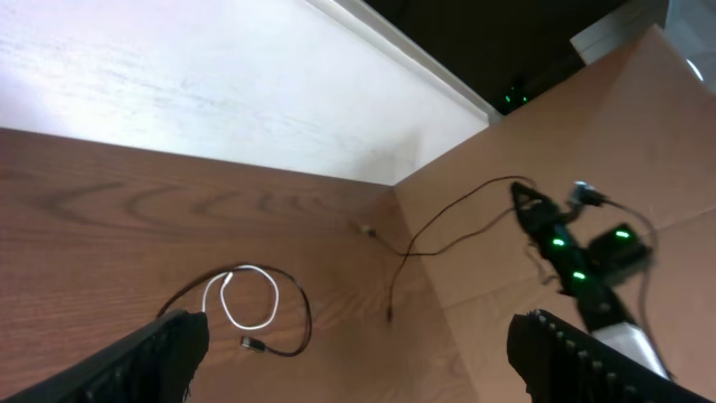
camera-to-point x=208, y=105 distance (centimetres): 54.5
depth to point x=604, y=169 (centimetres): 84.5
point x=191, y=195 camera distance (centimetres): 61.0
